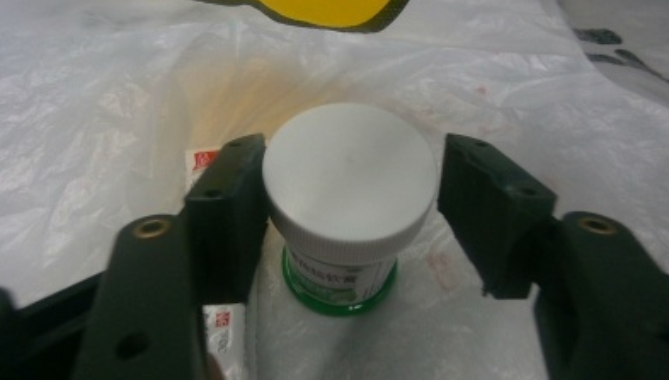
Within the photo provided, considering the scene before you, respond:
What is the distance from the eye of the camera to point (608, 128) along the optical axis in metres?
0.173

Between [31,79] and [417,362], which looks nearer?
[417,362]

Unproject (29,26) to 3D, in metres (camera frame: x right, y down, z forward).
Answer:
(-0.161, -0.086, 0.194)

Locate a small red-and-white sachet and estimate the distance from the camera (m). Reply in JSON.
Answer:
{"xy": [223, 329], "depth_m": 0.104}

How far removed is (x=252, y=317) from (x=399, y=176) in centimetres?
6.9

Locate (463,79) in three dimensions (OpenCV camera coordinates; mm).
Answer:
(66, -56, 187)

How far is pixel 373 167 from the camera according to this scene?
76 millimetres

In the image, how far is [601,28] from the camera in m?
0.226

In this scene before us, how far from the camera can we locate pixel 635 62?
20.6 cm

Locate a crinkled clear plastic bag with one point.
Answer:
[102,103]

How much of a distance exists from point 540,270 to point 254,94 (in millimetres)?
143

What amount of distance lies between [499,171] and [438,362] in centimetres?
6.7

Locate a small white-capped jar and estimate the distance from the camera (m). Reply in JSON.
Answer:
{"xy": [346, 195], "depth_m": 0.072}

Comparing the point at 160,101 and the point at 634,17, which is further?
the point at 634,17

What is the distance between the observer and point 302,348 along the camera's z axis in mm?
112

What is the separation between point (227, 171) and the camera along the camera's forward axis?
0.073 metres

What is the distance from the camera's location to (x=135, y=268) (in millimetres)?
55

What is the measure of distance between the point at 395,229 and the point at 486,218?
0.020m

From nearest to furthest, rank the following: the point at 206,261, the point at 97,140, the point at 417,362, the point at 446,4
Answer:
1. the point at 206,261
2. the point at 417,362
3. the point at 97,140
4. the point at 446,4

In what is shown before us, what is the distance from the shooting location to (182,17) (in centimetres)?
20.4
